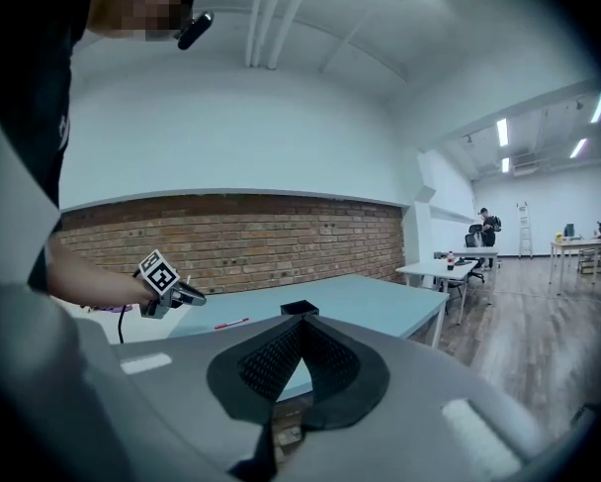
Measured from the camera, the closer of the point at (266, 302) and the point at (306, 210) is the point at (266, 302).
The range from the camera to the point at (265, 227) is 103.1 centimeters.
Going straight from the point at (265, 227) to the point at (300, 115) covers 96.7 centimeters.
Between the point at (378, 196) and the point at (266, 302), the distance is 127.1 centimeters.
The camera is separated from the point at (275, 146) by 94.6 centimeters.
